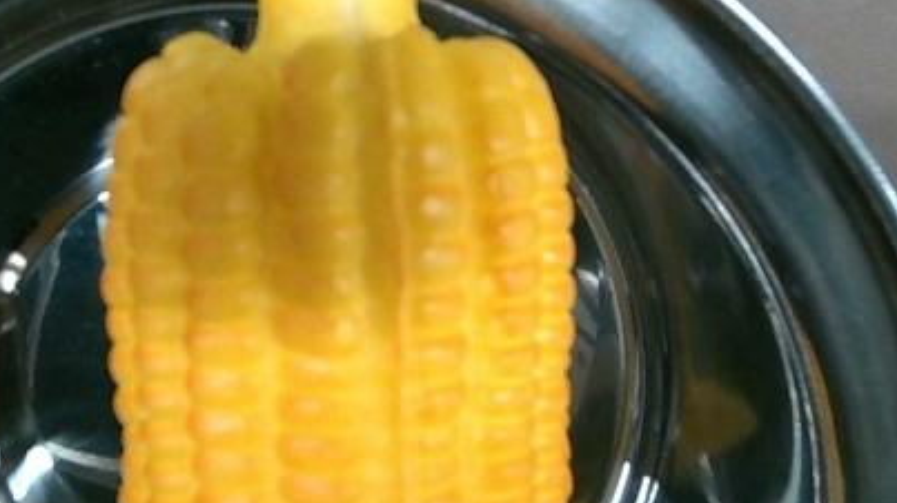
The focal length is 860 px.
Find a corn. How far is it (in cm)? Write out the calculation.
Position in the image: (339, 290)
Endpoints: (110, 218), (570, 218)
Size in the image = 570 - 110 = 460 px
Real size ≈ 5.1 cm
Depth = focal length · real size / size in the image = 860 · 5.1 / 460 = 9.5 cm
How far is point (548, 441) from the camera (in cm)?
10.1
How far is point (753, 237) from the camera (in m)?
0.14
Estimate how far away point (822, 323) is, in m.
0.14
